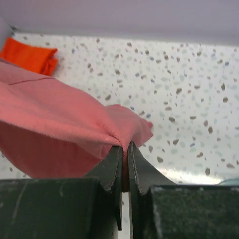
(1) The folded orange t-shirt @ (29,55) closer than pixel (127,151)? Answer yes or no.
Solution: No.
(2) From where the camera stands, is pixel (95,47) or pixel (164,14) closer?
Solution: Pixel (164,14).
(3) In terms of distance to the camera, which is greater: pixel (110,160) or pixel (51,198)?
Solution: Pixel (110,160).
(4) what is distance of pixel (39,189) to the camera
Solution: ~3.3 cm.
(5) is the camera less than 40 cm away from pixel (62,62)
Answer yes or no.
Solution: No.
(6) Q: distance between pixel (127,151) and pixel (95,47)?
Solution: ~69.5 cm.
